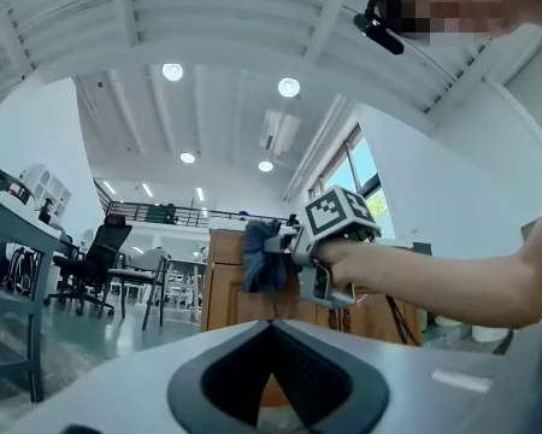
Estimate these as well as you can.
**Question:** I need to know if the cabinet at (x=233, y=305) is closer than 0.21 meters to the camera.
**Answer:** no

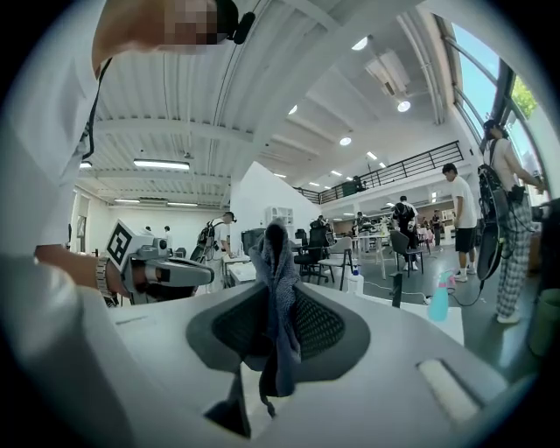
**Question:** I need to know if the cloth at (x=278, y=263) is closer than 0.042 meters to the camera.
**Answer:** no

